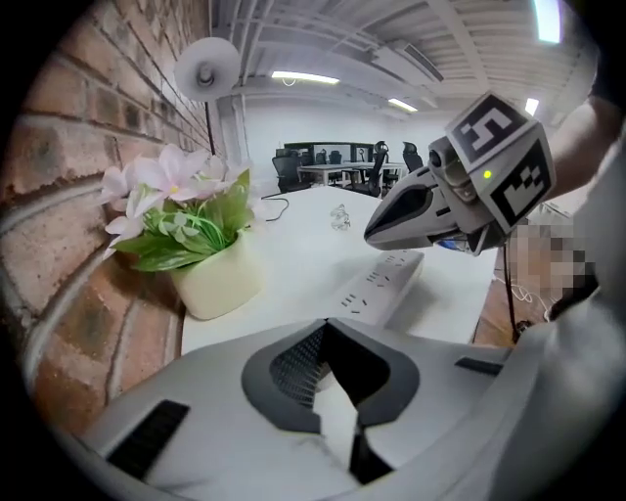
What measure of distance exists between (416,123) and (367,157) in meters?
1.990

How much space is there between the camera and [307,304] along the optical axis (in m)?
0.175

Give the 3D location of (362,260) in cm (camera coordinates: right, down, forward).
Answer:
(6.3, 2.7, 23.9)

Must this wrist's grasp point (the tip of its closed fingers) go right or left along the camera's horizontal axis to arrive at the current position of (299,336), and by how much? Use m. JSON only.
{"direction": "left", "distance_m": 0.023}

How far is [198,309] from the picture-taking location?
0.138 meters

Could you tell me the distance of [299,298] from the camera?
18.3 cm

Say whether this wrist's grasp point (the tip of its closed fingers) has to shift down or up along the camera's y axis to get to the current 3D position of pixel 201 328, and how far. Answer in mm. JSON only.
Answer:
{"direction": "down", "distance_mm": 53}

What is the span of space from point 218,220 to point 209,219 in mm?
11

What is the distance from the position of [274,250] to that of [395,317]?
0.237 metres

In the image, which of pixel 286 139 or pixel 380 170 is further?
pixel 286 139

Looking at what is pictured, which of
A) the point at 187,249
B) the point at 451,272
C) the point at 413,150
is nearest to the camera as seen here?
the point at 187,249

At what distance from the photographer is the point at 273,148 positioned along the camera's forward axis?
119.26 inches

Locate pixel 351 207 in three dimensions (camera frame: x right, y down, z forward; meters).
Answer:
(0.088, -0.119, 0.464)

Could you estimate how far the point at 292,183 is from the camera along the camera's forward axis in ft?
9.099

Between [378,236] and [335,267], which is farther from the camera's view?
[335,267]

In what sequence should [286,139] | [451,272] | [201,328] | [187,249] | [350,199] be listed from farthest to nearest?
[286,139]
[350,199]
[451,272]
[201,328]
[187,249]

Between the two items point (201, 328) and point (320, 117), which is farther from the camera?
point (320, 117)

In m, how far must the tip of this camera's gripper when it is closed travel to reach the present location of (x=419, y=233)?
0.102

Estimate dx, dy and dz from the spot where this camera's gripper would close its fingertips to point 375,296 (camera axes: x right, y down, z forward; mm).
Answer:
(43, -2, 29)

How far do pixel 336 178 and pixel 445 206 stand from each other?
11.248 ft

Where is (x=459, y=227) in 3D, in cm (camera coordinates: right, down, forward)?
(10.9, -1.4, 9.4)

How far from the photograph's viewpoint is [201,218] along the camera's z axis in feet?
0.383

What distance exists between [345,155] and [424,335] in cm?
457.6

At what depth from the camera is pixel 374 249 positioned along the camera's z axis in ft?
0.867

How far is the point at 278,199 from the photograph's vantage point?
0.629 metres

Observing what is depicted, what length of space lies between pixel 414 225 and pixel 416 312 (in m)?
0.103

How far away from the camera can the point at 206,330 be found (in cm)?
13.8
